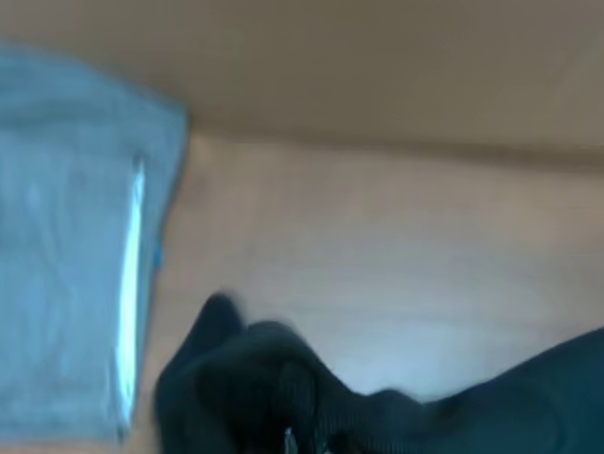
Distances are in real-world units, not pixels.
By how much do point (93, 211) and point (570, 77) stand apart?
1.277 feet

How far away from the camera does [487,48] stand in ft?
1.444

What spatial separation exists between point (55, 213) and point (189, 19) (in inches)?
7.14

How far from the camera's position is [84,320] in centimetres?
44.4

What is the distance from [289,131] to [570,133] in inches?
10.20

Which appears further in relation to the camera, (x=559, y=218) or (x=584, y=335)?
(x=559, y=218)

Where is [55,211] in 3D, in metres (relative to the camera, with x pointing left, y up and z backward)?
(0.193, 0.012, -0.462)

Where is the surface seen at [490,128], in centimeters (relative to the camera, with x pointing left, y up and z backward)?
(-17.1, 9.0, -53.4)

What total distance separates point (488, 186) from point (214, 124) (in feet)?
0.903

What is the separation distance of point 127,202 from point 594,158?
0.435 metres

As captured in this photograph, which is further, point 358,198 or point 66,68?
point 358,198

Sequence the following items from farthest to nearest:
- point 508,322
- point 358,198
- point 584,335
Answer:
point 358,198 → point 508,322 → point 584,335

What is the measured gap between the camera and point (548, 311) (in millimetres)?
529

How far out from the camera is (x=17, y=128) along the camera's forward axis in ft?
1.578

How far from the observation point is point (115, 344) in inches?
17.38

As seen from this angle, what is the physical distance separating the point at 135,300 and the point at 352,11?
272 mm

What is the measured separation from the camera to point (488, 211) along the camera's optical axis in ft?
1.870

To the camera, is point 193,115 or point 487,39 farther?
point 193,115

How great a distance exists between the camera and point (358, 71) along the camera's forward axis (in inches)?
18.88

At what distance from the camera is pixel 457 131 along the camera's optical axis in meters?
0.545

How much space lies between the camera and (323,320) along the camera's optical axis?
51.4 centimetres

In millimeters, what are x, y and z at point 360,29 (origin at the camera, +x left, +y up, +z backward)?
(-43, 144, -435)

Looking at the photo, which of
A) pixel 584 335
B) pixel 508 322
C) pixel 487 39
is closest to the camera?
pixel 487 39
